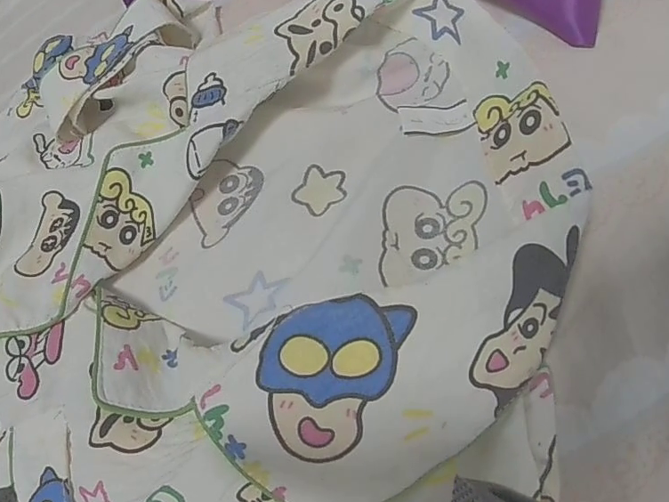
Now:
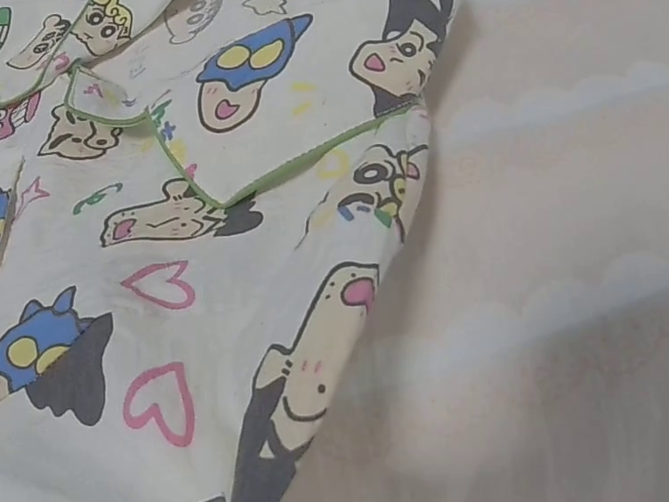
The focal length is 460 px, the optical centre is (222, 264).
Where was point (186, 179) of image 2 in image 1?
out of view
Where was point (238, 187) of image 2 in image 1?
out of view
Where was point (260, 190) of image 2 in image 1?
out of view
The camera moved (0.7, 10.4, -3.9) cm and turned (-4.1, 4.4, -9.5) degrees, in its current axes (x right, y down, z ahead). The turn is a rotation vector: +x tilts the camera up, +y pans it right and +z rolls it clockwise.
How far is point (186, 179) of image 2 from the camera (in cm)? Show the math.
In image 1: out of view, so can't triangulate
Depth ≈ 18.6 cm
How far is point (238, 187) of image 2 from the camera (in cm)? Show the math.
In image 1: out of view, so can't triangulate
Depth ≈ 17.6 cm
